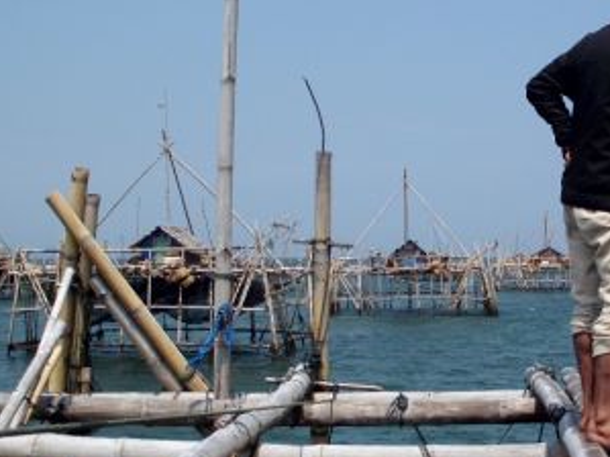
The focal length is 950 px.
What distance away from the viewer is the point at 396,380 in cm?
2590

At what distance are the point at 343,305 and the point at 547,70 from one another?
52.4 m

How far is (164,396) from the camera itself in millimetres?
6545

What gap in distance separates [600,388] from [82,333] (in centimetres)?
447

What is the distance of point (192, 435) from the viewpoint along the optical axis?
14.2 m

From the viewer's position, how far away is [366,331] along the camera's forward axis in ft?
141

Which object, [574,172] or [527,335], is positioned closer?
[574,172]

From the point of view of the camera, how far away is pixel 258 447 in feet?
18.0

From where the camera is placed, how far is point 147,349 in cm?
725

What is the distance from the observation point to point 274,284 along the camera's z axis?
35387 millimetres

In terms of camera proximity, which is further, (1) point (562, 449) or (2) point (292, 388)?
(2) point (292, 388)

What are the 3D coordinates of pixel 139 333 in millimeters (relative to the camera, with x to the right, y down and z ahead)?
(-1220, 789, 7232)

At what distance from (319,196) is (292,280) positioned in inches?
1073

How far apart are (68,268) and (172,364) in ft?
3.47

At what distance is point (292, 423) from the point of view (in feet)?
20.9

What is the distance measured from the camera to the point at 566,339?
38643 millimetres

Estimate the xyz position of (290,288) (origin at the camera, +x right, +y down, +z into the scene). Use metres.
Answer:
(-0.62, 2.76, 43.61)

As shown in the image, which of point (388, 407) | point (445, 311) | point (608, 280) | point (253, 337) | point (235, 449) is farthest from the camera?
point (445, 311)

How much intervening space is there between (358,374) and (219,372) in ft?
65.7

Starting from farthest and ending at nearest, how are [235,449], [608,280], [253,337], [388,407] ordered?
1. [253,337]
2. [388,407]
3. [235,449]
4. [608,280]

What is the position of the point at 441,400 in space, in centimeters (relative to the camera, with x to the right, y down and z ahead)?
(91, 115, 621)

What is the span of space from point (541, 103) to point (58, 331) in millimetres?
3932

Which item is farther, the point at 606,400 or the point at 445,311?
the point at 445,311
